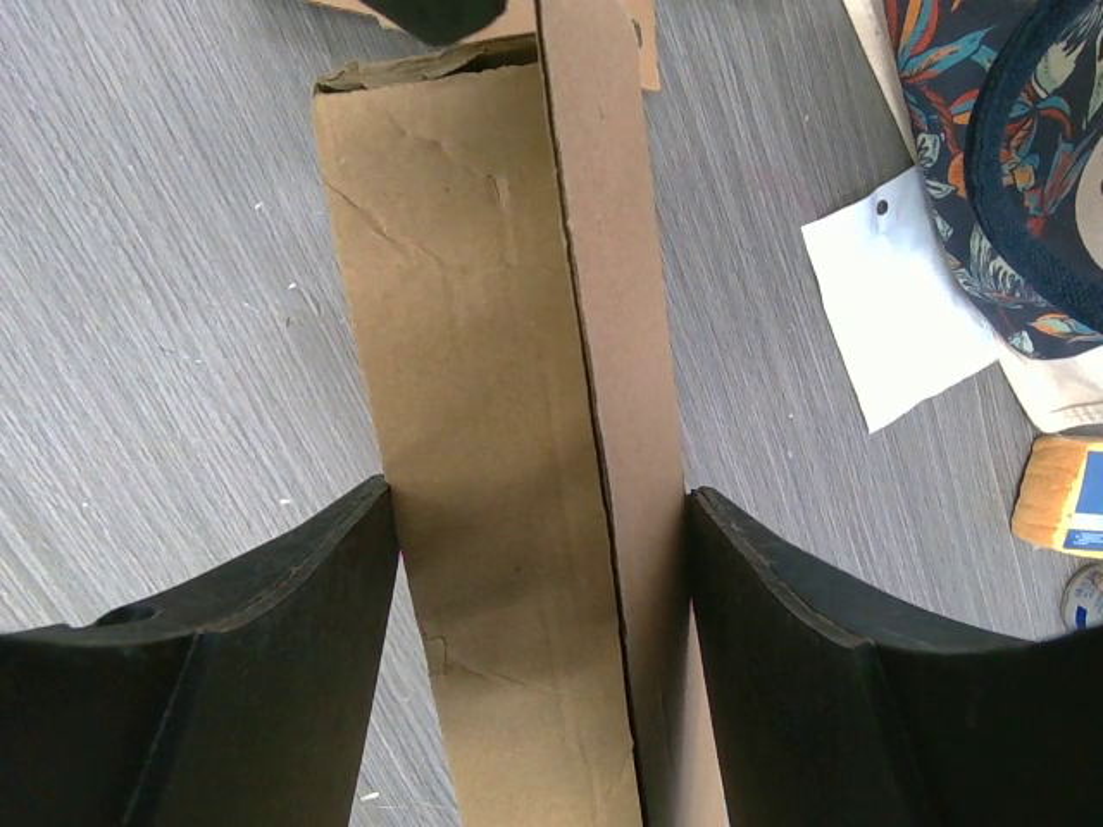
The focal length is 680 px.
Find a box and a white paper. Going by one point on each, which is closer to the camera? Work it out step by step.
Box: pixel (488, 167), depth ≈ 11.1 cm
White paper: pixel (914, 336), depth ≈ 37.2 cm
Compare the depths: 11.1 < 37.2
Closer to the camera: box
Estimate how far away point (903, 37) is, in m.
0.314
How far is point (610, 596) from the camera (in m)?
0.126
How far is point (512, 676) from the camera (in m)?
0.135
